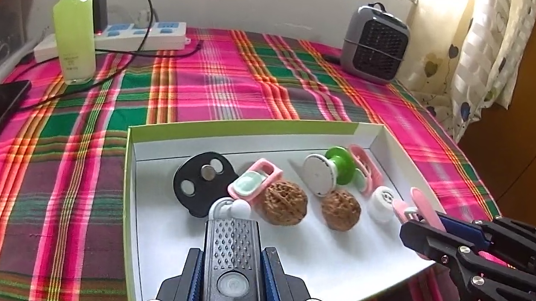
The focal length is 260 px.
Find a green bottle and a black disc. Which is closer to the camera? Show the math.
Green bottle: at (74, 23), depth ≈ 20.9 cm
Black disc: at (200, 183), depth ≈ 16.8 cm
Comparison: 16.8 < 20.9
Closer to the camera: black disc
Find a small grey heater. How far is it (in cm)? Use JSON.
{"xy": [375, 44], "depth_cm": 34.0}
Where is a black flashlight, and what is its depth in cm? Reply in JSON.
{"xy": [232, 266], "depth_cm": 10.7}
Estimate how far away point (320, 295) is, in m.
0.153
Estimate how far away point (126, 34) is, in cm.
32.2
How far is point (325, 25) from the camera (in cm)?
51.8
